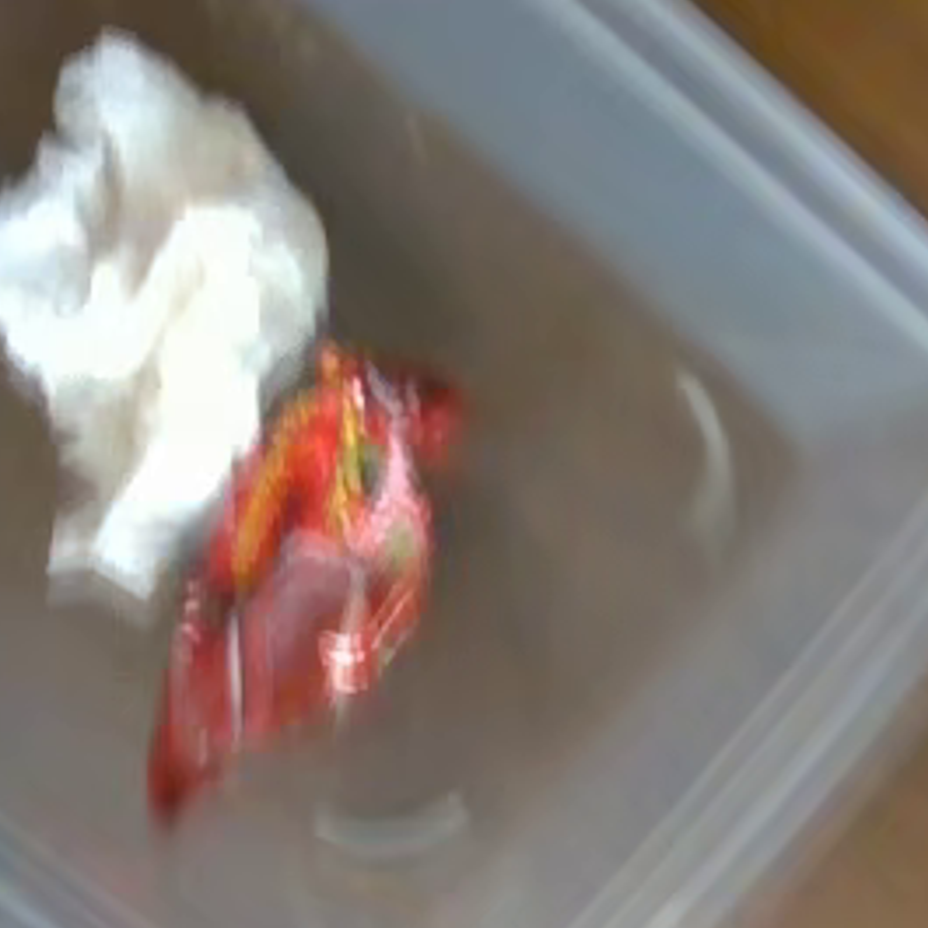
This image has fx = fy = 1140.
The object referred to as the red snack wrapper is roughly 0.09 m long.
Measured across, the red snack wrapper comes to 0.05 m.
